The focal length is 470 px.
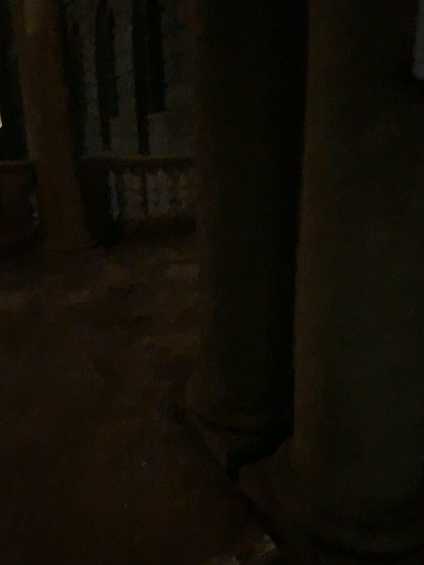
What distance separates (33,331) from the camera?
130 inches

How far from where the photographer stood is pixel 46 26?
4414 millimetres

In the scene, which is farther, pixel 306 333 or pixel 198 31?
pixel 198 31

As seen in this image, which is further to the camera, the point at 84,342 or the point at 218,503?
the point at 84,342

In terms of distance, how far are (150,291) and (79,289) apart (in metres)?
0.67

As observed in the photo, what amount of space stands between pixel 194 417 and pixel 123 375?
0.74 metres

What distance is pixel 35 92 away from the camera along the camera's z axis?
178 inches

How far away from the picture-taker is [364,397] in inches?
50.7

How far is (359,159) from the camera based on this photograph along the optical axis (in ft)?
3.68

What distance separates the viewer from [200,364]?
6.64 ft

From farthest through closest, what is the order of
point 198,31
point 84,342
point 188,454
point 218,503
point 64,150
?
1. point 64,150
2. point 84,342
3. point 188,454
4. point 218,503
5. point 198,31

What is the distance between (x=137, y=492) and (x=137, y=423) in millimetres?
436

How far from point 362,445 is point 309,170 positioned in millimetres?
789

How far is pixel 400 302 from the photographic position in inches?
47.0

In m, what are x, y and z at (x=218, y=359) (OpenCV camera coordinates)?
(0.03, 0.34, 1.93)

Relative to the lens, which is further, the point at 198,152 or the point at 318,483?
the point at 198,152

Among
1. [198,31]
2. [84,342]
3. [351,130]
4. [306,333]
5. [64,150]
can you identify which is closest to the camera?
[351,130]

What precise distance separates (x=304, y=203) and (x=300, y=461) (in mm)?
817

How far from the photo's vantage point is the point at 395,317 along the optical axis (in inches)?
47.6

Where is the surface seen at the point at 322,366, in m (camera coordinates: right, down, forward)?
(0.31, 0.25, 1.32)

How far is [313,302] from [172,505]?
0.98m

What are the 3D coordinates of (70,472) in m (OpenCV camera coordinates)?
(-0.57, 0.79, 1.89)

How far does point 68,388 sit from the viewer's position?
2.53 meters
